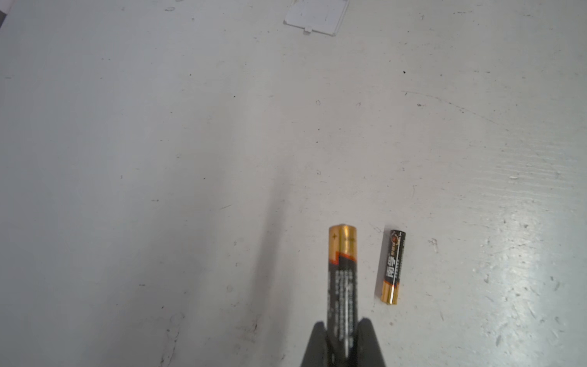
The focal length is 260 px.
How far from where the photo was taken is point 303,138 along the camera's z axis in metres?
0.202

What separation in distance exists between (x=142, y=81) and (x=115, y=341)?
198 millimetres

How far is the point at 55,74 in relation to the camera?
0.954 ft

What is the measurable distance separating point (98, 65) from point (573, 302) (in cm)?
41.4

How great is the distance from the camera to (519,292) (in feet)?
0.460

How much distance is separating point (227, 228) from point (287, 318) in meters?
0.073

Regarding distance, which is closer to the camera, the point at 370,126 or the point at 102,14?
the point at 370,126

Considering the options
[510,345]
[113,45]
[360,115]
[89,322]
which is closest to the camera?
[510,345]

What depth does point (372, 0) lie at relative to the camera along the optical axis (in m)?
0.216

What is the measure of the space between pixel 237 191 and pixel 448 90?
0.573ft

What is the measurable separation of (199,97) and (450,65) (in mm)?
206

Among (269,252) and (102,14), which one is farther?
(102,14)

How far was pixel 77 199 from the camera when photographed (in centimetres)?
24.5

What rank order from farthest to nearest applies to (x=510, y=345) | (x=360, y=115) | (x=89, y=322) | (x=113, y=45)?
(x=113, y=45) → (x=89, y=322) → (x=360, y=115) → (x=510, y=345)

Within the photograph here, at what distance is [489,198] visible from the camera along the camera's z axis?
15.6 centimetres

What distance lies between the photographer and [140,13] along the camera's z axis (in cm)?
28.3

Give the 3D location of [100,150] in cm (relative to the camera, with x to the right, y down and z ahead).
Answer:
(-16.2, -2.6, 25.2)

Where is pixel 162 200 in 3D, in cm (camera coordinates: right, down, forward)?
(-10.0, 1.3, 22.3)

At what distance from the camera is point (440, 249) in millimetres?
158

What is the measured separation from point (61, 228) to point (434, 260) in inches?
11.36

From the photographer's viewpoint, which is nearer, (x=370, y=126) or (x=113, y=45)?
(x=370, y=126)

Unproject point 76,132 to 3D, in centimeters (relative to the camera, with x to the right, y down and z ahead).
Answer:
(-19.0, -4.2, 26.4)

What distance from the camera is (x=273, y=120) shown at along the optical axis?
0.213 m
